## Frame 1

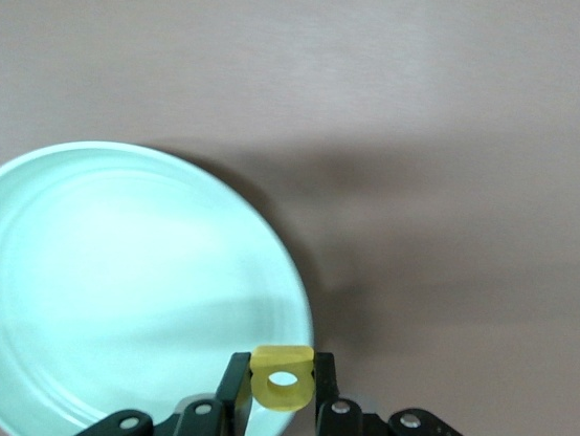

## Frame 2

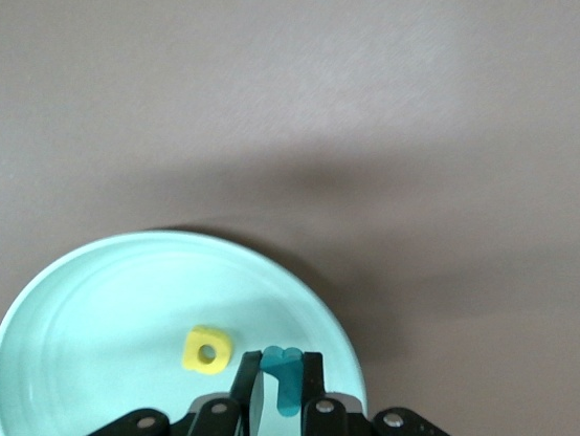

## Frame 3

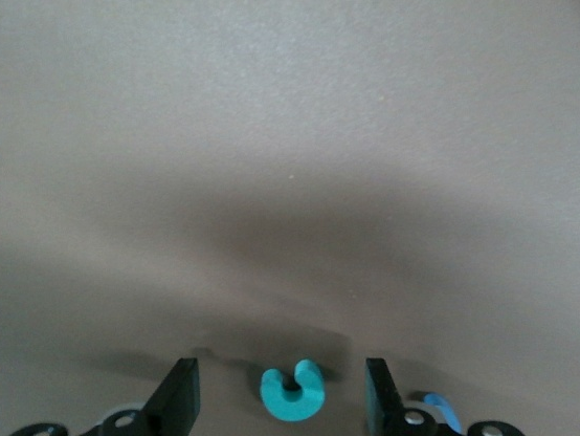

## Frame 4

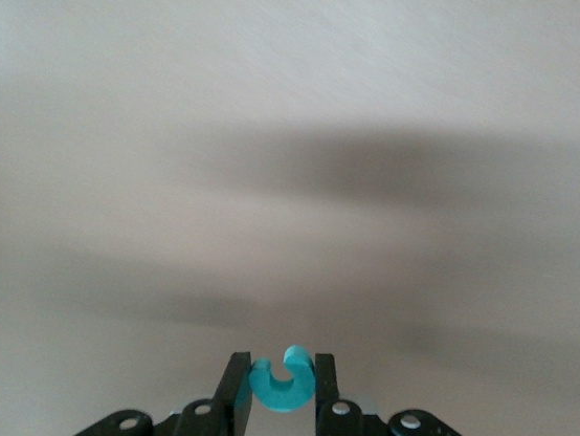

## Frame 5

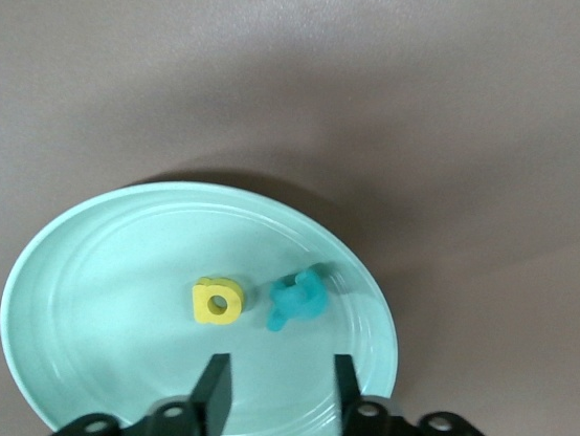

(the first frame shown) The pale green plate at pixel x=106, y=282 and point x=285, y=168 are 11.8 cm apart.
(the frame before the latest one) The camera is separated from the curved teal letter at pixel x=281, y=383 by 14.9 cm.
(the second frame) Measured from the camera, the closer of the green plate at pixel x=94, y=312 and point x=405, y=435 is point x=405, y=435.
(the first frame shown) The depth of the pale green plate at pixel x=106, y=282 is 22.7 cm.
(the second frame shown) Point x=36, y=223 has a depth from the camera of 22.5 cm.
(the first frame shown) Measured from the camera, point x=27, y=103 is 21.5 cm away.
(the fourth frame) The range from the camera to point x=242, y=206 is 20.3 cm.
